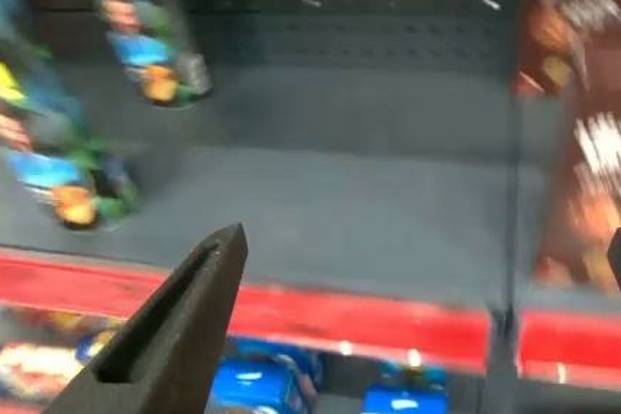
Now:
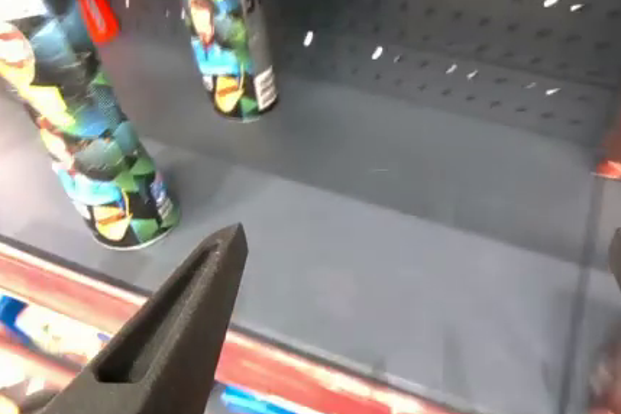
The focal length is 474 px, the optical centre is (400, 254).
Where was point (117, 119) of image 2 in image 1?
[66, 93]
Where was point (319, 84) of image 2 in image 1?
[249, 68]
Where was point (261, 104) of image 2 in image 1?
[198, 90]
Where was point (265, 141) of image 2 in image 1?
[207, 121]
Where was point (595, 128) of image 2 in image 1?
[503, 55]
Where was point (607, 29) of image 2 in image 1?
out of view
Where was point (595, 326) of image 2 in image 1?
[530, 211]
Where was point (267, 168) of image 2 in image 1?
[212, 142]
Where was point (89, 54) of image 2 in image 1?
[21, 30]
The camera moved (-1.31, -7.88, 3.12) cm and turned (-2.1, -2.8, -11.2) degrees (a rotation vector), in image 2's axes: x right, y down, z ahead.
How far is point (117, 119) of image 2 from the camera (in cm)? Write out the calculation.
Match in image 1: (66, 93)
Lens distortion: too large to triangulate
Depth by eye ≈ 29.4 cm
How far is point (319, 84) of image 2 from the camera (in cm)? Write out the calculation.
Match in image 1: (249, 68)
Lens distortion: small
Without the rotation = (249, 68) rotated by (2.1, 2.8, 11.2) degrees = (312, 26)
Disparity in y = 26 - 84 = -58 px
Pixels from centre = 26 - 254 = -228 px
Depth = (focal length × move down - pixels from centre × move ahead) / disparity = (474 × (-7.88) - (-228) × 3.12) / (-58) = (-3735.12 - (-711.36)) / (-58) = -3023.76 / (-58) = 52.1 cm
